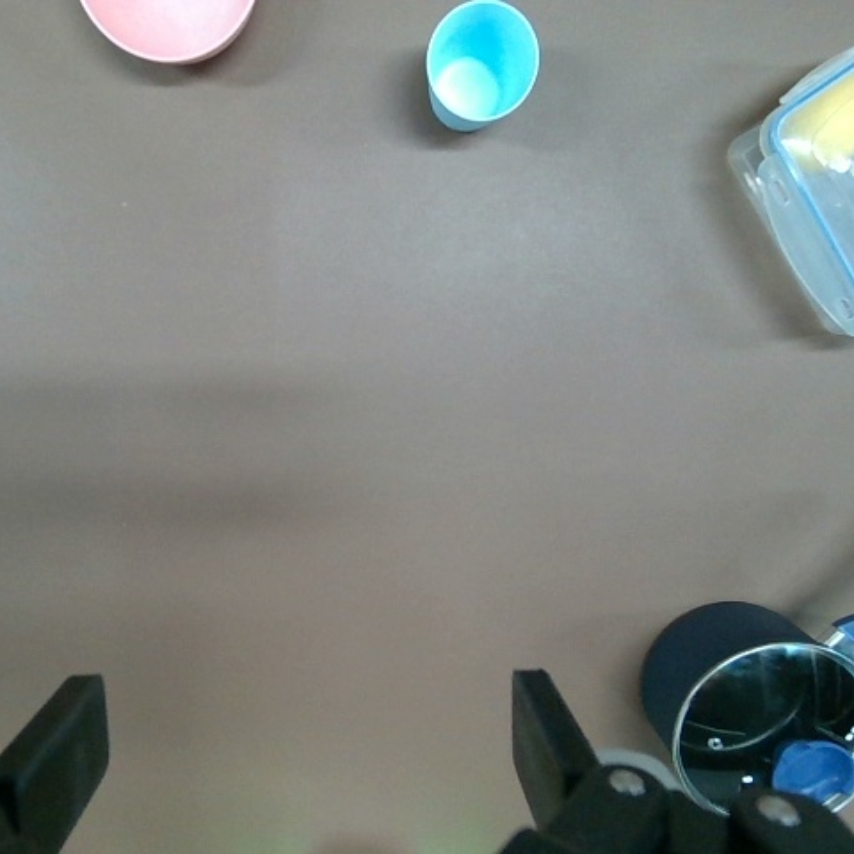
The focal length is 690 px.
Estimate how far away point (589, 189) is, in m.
0.555
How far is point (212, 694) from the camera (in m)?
0.647
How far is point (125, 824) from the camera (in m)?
0.676
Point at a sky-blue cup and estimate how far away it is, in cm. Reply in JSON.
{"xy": [483, 57], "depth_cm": 52.5}
